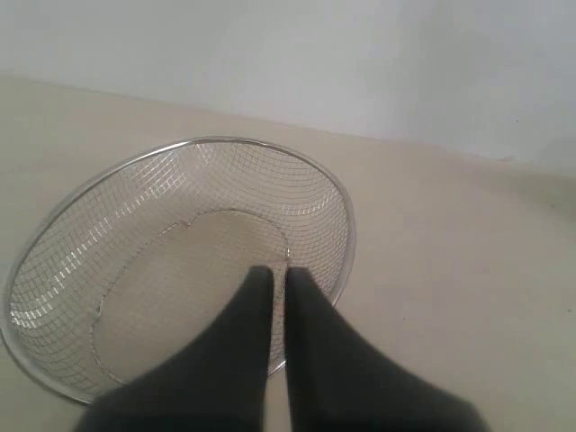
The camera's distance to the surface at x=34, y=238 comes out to 37 cm.
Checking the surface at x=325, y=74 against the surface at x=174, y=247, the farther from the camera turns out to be the surface at x=325, y=74.
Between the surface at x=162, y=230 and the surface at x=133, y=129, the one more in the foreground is the surface at x=162, y=230.
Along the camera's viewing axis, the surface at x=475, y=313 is 39 cm out.
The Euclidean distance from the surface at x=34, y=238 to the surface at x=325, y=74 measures 42 cm.
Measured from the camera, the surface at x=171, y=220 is 45 cm away.
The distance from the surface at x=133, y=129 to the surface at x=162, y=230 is 23 cm.
